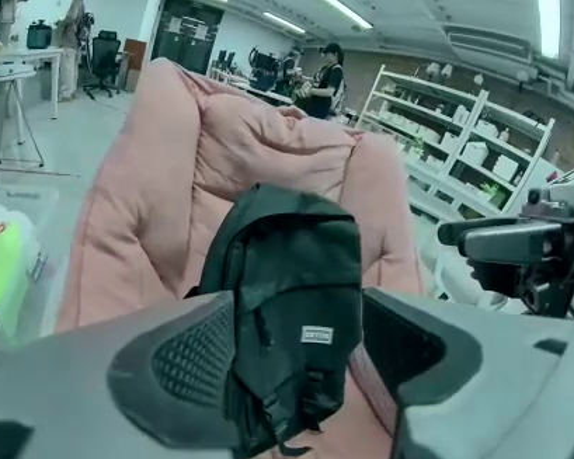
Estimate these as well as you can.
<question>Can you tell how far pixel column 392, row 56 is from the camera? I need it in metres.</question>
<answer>It's roughly 3.113m from the lens.</answer>
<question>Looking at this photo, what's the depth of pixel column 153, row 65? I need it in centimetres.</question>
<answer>Its depth is about 27.7cm.</answer>
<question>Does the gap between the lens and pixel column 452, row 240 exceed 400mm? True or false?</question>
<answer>false</answer>
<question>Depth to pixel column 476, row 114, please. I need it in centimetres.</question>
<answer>Close to 201.5cm.</answer>
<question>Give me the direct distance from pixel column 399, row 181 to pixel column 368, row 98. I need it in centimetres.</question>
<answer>It's about 412.6cm.</answer>
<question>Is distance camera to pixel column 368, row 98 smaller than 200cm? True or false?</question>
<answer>false</answer>
